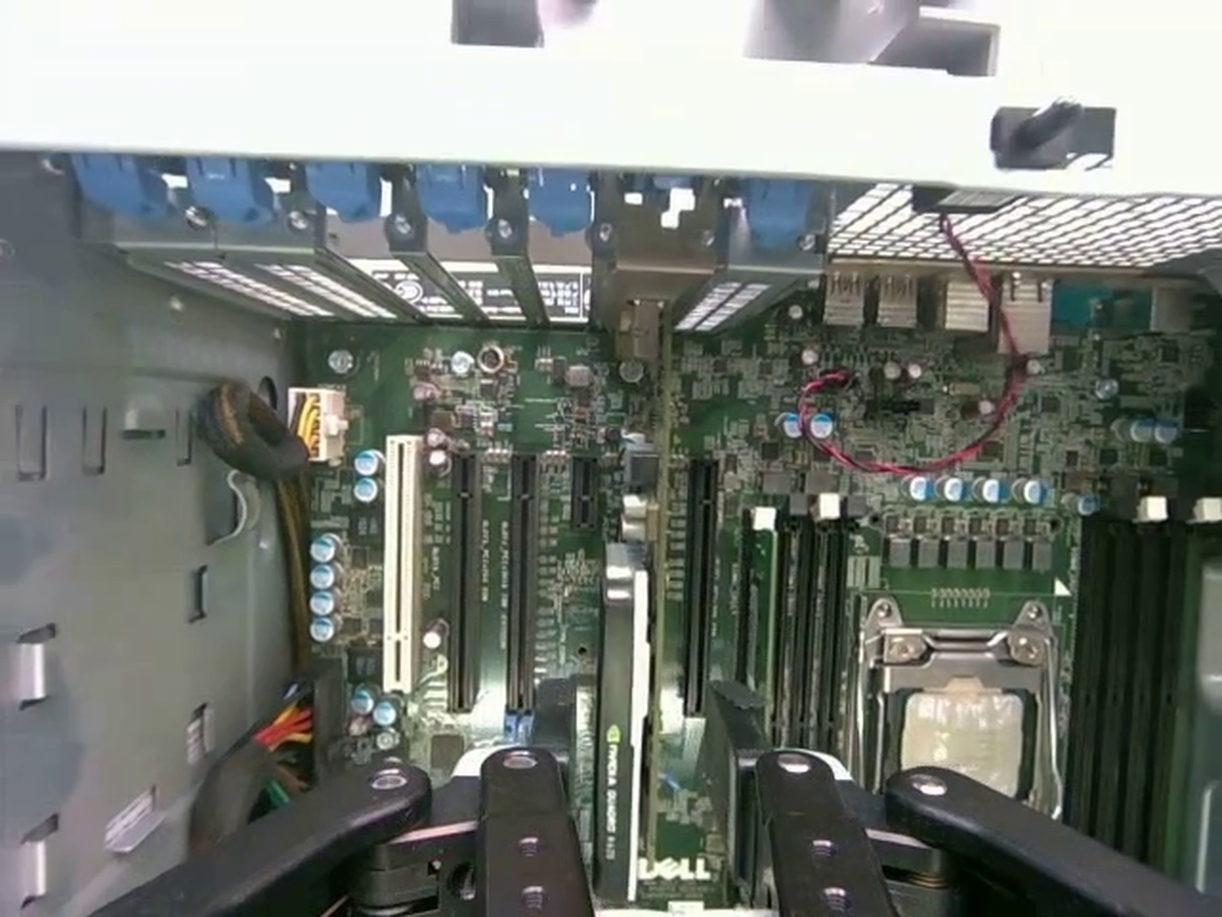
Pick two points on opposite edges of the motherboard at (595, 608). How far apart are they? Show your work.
True span ≈ 27.4 cm
Edge pixels: (311, 632), (1080, 569)
Span in the image = √((1080 - 311)² + (632 - 569)²) = 772 px
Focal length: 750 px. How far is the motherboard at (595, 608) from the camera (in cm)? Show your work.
Depth = focal length × true span / span in the image = 750 × 27.4 / 772 = 26.6 cm
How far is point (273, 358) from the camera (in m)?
0.24
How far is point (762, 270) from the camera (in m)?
0.15
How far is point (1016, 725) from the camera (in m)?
0.27
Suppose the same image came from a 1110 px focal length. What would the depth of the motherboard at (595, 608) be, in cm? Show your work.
Depth = focal length × true span / span in the image = 1110 × 27.4 / 772 = 39.4 cm
